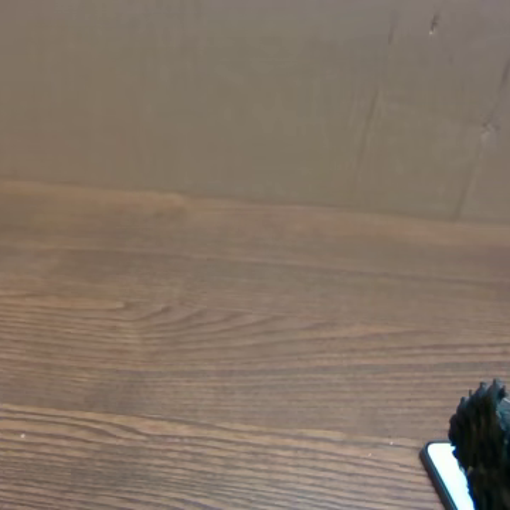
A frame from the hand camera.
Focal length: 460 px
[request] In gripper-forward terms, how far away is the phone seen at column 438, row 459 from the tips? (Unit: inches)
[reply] 5in in the pointing direction.
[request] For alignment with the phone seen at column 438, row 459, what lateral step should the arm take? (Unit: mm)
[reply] It's 141mm right.
